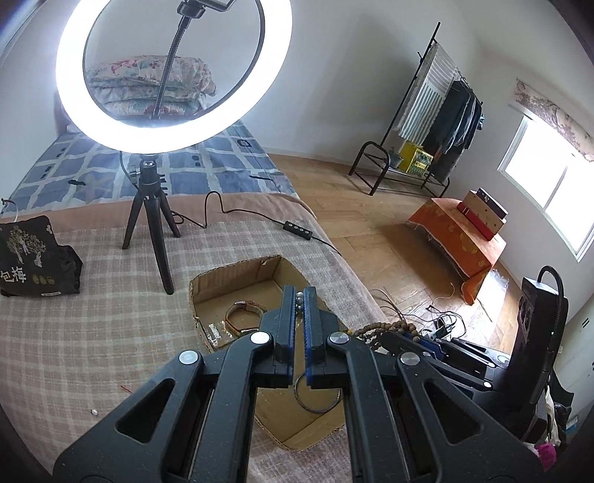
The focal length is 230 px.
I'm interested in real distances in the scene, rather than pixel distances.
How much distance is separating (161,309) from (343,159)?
212.2 cm

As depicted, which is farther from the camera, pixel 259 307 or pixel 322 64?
pixel 322 64

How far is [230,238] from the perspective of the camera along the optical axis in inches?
17.85

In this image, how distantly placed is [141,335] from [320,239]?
433 mm

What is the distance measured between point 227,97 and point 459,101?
89.57 inches

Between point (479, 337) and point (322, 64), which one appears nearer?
point (479, 337)

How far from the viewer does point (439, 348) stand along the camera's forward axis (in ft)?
0.512

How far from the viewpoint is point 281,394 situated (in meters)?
0.253

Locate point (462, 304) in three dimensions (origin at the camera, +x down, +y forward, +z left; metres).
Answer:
(0.442, 1.115, -1.034)

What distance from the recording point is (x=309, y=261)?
1.584 feet

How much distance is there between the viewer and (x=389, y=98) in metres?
1.771

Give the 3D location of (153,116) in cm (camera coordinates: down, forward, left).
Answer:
(-13.2, 19.3, 16.1)

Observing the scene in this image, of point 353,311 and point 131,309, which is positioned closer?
point 131,309

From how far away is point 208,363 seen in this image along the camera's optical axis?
0.220 feet

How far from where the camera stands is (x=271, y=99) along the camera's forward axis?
1427 mm

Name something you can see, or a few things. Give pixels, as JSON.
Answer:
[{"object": "black printed bag", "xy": [33, 256]}]

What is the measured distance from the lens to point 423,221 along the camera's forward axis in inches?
58.58

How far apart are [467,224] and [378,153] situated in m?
1.088
